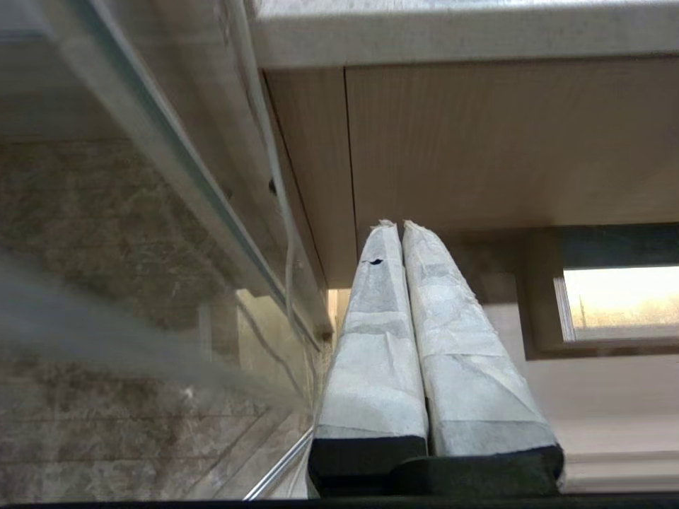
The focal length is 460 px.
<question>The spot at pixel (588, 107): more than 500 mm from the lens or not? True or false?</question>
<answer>false</answer>
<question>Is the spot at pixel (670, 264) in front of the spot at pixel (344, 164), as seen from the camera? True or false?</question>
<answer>false</answer>
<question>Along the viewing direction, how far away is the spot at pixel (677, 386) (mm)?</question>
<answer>687</answer>
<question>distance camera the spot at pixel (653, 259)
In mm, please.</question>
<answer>788</answer>
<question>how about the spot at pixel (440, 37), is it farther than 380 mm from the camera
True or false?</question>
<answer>false</answer>
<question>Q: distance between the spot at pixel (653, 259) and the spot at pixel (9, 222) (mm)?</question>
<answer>1328</answer>
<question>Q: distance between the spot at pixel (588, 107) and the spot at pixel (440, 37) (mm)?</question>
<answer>162</answer>
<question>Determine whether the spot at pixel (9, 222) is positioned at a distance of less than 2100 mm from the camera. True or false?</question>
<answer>true</answer>
